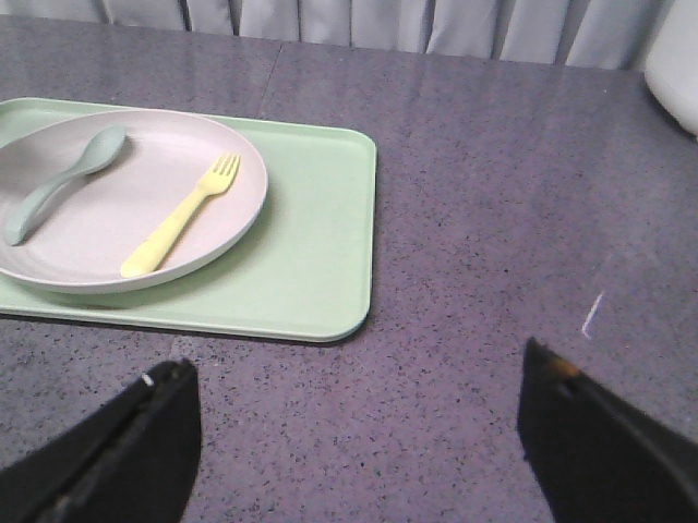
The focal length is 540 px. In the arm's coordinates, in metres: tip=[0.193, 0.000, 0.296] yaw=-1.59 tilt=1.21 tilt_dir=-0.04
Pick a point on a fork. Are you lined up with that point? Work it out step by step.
Fork: at (180, 229)
Where the gripper would land if lowered vertically: below the image
Error right in the image ≈ -0.126 m
Error up in the image ≈ 0.259 m
Image right, in the arm's axes = (cos(yaw), sin(yaw)) = (cos(-1.59), sin(-1.59)) = (-0.019, -1.000)
Image up, in the arm's axes = (-sin(yaw), cos(yaw)) = (1.000, -0.019)
Move = error right × image right + error up × image up = -0.126 × (-0.019, -1.000) + 0.259 × (1.000, -0.019) = (0.261, 0.121) m
Target = tip + move = (0.193, 0.000) + (0.261, 0.121) = (0.454, 0.121) m
Distance to move = √(0.261² + 0.121²) = 0.288 m
Lined up (within 0.02 m)? 0.288 ≥ 0.02, so no
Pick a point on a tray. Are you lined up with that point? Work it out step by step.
Tray: at (322, 218)
Where the gripper would land if lowered vertically: below the image
Error right in the image ≈ -0.017 m
Error up in the image ≈ 0.287 m
Image right, in the arm's axes = (cos(yaw), sin(yaw)) = (cos(-1.59), sin(-1.59)) = (-0.019, -1.000)
Image up, in the arm's axes = (-sin(yaw), cos(yaw)) = (1.000, -0.019)
Move = error right × image right + error up × image up = -0.017 × (-0.019, -1.000) + 0.287 × (1.000, -0.019) = (0.287, 0.012) m
Target = tip + move = (0.193, 0.000) + (0.287, 0.012) = (0.480, 0.012) m
Distance to move = √(0.287² + 0.012²) = 0.287 m
Lined up (within 0.02 m)? 0.287 ≥ 0.02, so no
